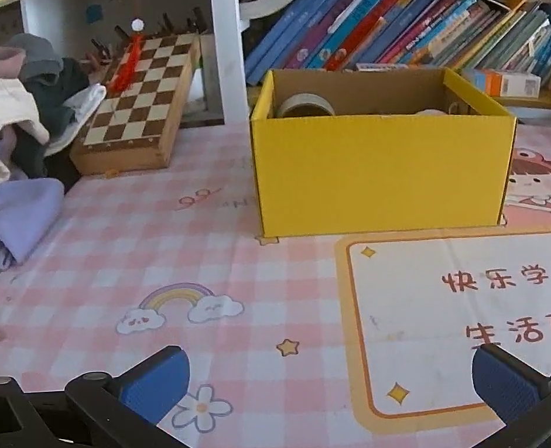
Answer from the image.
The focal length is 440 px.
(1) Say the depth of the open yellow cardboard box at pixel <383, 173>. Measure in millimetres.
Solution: 378
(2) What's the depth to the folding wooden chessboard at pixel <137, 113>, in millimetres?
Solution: 596
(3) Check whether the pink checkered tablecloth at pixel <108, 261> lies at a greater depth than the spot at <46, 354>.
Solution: Yep.
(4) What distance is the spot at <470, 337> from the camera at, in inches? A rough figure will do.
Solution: 11
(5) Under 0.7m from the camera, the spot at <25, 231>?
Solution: Yep.
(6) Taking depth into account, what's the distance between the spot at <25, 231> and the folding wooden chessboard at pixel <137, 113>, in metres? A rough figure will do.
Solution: 0.25
